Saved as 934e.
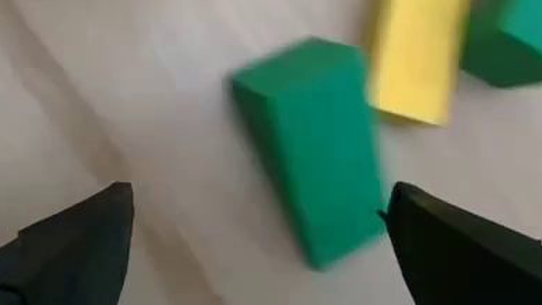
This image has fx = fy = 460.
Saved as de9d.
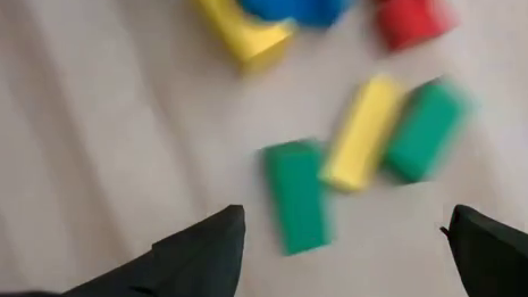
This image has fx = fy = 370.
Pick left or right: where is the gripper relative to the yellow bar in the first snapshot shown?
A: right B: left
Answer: B
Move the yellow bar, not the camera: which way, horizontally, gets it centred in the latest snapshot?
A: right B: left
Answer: B
